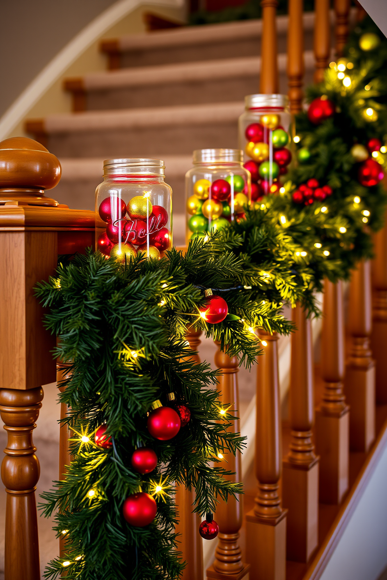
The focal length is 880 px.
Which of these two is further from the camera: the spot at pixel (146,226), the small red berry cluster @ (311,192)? the small red berry cluster @ (311,192)
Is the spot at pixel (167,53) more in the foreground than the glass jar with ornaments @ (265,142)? no
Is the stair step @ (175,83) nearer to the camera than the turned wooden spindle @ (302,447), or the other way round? the turned wooden spindle
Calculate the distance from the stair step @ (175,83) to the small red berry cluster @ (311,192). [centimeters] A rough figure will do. ~117 cm
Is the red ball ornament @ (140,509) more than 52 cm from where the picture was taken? yes
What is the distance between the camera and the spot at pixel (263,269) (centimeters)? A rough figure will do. ~137 cm
